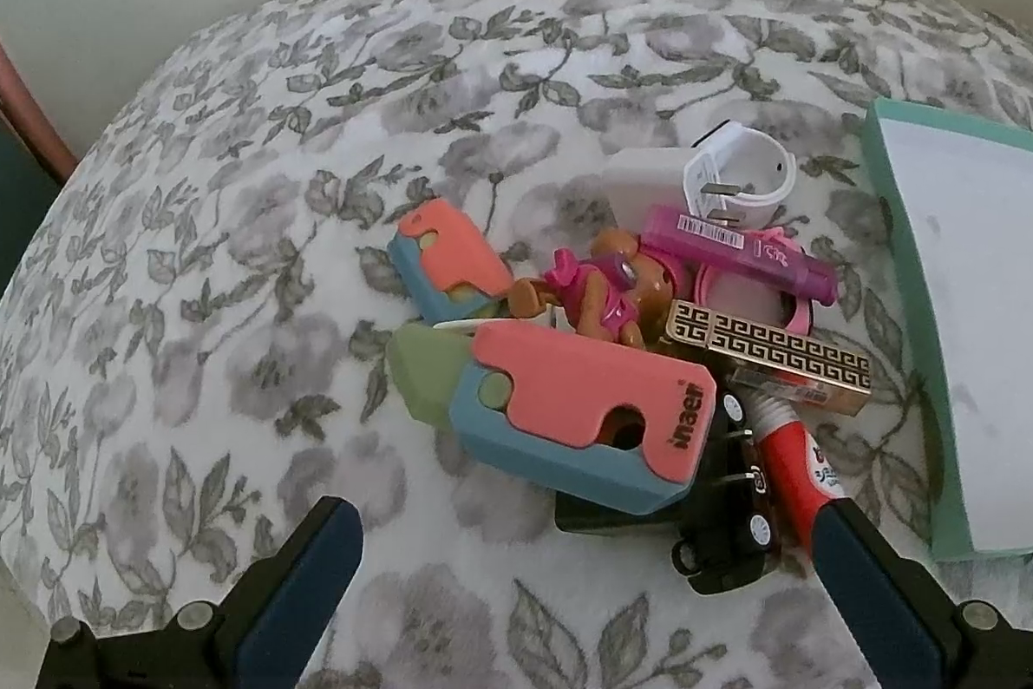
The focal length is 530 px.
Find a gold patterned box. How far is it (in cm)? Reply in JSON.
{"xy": [781, 362], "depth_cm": 17.7}
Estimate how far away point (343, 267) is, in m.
0.260
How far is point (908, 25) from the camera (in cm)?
31.8
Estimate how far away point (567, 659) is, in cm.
16.7
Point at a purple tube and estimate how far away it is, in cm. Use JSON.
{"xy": [756, 257], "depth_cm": 19.4}
